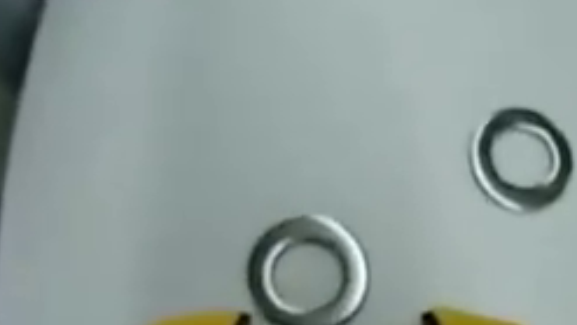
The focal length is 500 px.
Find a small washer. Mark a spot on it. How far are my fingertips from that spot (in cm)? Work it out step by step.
Where the fingertips would meet: pixel (334, 324), depth ≈ 12.5 cm
Small washer: pixel (325, 232), depth ≈ 14.8 cm
Ahead = object depth − fingertip depth = 14.8 − 12.5 = 2.3 cm
Right of the fingertips ≈ -0.2 cm
Down from the fingertips ≈ -2.1 cm
Total distance = √(ahead² + right² + down²) = √(2.3² + (-0.2)² + (-2.1)²) = 3.1 cm
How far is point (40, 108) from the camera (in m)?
0.182
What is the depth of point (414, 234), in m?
0.146
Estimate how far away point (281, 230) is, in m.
0.149
